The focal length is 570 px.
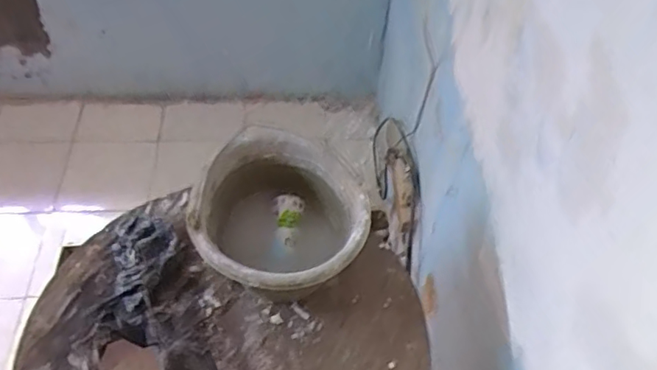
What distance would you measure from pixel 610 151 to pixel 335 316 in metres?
0.464

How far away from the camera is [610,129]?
1.882 feet

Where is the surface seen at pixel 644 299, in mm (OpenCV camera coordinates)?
(283, 103, 513)

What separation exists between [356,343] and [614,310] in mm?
378

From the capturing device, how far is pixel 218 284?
2.984 ft

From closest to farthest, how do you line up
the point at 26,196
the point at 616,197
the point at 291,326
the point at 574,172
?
1. the point at 616,197
2. the point at 574,172
3. the point at 291,326
4. the point at 26,196

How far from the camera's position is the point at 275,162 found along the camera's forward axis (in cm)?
90.8

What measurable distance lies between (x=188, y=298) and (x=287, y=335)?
0.552 feet

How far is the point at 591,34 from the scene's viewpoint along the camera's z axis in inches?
23.93

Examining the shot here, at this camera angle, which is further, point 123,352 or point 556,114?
point 123,352

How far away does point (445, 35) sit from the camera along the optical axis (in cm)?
114.9

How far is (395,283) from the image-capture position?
904 millimetres

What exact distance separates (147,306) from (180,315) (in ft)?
0.175

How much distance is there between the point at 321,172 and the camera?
0.886 m

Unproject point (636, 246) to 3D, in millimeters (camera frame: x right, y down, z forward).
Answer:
(283, 57, 527)

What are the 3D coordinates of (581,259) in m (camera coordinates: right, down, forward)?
(0.281, 0.082, 0.637)

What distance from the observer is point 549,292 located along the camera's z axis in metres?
0.721

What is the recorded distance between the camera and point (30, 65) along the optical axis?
2422 mm

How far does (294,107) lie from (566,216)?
1482 millimetres

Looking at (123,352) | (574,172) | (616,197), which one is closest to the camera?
(616,197)

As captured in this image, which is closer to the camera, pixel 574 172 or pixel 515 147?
pixel 574 172

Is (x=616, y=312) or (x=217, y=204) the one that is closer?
(x=616, y=312)

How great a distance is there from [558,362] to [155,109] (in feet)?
5.949
